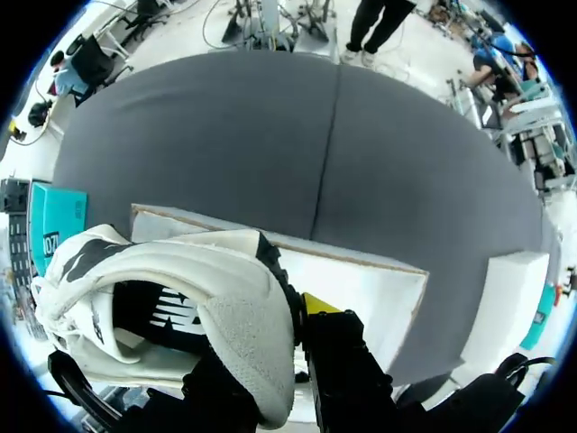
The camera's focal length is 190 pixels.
What depth would a depth sensor at the camera report for the point at (169, 192)? Reply in plain English.
=> I'd say 28.3 centimetres.
How long would a straight line from the point at (174, 108) to the point at (357, 269) be? Reply in plain English.
=> Around 42.5 centimetres.
How do the point at (380, 141) and the point at (357, 269) compare, which is closer to the camera? Reply in plain English.
=> It looks like the point at (357, 269) is nearer.
How far back from the lens is the point at (293, 225)? Reply in plain English.
=> Looks like 27.9 centimetres.
Report the depth value at the point at (355, 87). Reply in plain English.
=> Its depth is about 27.6 centimetres.
What's the length of the vector from the point at (169, 192) to the point at (380, 141)? Reply in plain English.
=> Roughly 37.4 centimetres.
From where this photo was taken, how far away is the point at (436, 187)? Reply in plain English.
=> I'd say 27.4 centimetres.
